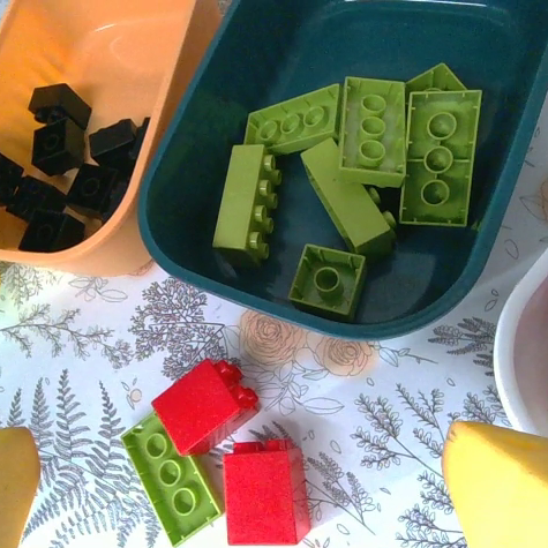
Question: Which side edge of the image, left or right, would the orange tub near (128, 57) reach if pushed sideways along the longest route out?
Answer: Right.

Question: Which side border of the image, left or right, has more space between it and the orange tub near (128, 57)?
Answer: Right.

Question: Turning the photo upside down by spinning it 180 degrees, on which side would the green brick near (181, 496) appear, left or right?
Answer: Right.

